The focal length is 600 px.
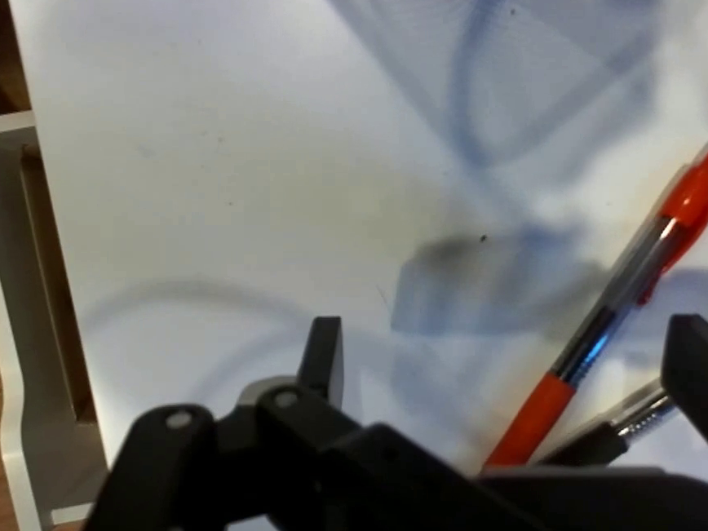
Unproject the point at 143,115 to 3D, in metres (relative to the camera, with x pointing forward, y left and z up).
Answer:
(0.197, 0.067, 0.048)

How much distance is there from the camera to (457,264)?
195mm

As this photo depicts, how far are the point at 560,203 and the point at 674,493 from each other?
0.392 ft

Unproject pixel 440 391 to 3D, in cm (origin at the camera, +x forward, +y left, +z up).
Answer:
(19.8, -2.9, -4.2)

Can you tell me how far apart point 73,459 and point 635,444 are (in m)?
0.474

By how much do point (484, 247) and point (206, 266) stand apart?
0.091m

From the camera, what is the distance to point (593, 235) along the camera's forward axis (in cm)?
19.2

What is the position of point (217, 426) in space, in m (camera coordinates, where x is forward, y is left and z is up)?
(0.115, 0.026, -0.031)

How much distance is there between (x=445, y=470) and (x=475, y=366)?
11.3 cm

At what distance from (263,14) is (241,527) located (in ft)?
0.559

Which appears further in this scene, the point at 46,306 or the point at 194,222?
the point at 46,306

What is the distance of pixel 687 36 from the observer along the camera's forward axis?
188 millimetres

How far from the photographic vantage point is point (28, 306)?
517 mm

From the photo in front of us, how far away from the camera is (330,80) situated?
0.194 meters

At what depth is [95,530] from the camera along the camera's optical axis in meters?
0.085

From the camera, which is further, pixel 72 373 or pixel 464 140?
pixel 72 373

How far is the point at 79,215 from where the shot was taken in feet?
0.655

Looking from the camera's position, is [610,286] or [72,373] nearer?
[610,286]

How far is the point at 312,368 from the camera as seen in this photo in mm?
130

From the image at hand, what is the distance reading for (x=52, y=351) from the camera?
1.713 ft

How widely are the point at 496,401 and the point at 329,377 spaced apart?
0.089 meters
